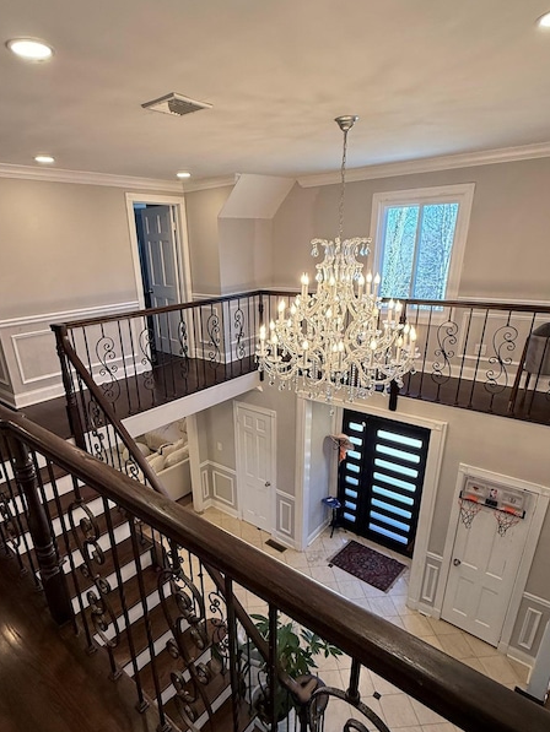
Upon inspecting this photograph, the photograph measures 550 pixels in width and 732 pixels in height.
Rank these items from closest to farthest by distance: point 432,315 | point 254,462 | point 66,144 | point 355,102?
point 355,102 < point 66,144 < point 432,315 < point 254,462

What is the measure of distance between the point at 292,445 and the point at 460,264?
2.93 metres

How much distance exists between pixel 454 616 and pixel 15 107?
237 inches

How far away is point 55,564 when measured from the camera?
154 cm

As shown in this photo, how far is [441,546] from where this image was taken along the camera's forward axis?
15.4 ft

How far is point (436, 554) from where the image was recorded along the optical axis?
15.5 feet

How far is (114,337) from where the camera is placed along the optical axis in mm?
5119

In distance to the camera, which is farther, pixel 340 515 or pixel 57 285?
pixel 340 515

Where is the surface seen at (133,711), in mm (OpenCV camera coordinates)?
(-472, 1154, 1229)

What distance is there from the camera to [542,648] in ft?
9.83

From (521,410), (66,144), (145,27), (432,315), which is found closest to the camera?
(145,27)

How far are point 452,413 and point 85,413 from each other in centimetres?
353

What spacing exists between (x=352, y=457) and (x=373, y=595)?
1.86 metres

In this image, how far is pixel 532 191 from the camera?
435cm

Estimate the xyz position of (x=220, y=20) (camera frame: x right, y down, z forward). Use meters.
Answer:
(-0.21, -1.22, 1.63)

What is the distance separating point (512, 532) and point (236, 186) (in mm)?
4790

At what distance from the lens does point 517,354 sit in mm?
4599

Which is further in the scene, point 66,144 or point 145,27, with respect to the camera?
point 66,144

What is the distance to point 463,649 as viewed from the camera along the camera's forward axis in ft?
14.4

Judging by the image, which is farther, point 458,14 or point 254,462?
point 254,462

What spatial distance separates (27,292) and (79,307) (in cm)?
58

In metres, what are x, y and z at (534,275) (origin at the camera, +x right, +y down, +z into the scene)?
(2.53, -0.85, 4.42)

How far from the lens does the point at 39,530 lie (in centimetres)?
154
